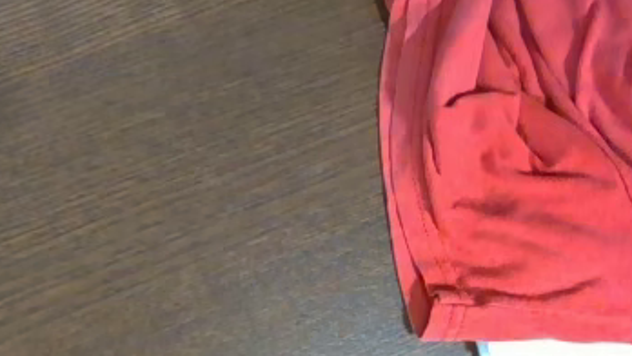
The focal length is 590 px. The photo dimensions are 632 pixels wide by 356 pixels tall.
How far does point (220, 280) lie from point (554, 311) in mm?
147

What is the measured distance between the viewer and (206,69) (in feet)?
0.893

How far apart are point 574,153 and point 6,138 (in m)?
0.252

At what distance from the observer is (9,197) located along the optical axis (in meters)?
0.237

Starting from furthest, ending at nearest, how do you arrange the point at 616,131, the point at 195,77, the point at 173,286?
the point at 616,131 > the point at 195,77 > the point at 173,286

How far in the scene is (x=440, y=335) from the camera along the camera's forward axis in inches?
10.47

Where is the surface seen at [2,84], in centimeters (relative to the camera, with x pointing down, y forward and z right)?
(-4.2, 24.6, -13.8)

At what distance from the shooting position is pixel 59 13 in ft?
0.851

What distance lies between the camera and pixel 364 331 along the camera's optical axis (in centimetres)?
26.6

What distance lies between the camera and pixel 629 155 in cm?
28.9

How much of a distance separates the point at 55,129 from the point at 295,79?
11.2cm

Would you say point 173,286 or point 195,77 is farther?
point 195,77

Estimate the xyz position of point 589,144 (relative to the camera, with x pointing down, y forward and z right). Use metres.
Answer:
(-0.014, 0.287, 0.120)

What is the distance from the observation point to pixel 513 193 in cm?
27.8

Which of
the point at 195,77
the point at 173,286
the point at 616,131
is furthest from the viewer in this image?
the point at 616,131

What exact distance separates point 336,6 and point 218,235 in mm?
125

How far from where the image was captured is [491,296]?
0.886 ft

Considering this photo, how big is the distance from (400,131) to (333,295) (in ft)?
0.268

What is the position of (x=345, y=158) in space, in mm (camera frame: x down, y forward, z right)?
(-8, 281, 13)

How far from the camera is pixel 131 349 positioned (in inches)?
9.35

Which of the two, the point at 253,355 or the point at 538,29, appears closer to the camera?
the point at 253,355

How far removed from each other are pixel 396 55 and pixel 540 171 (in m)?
0.083
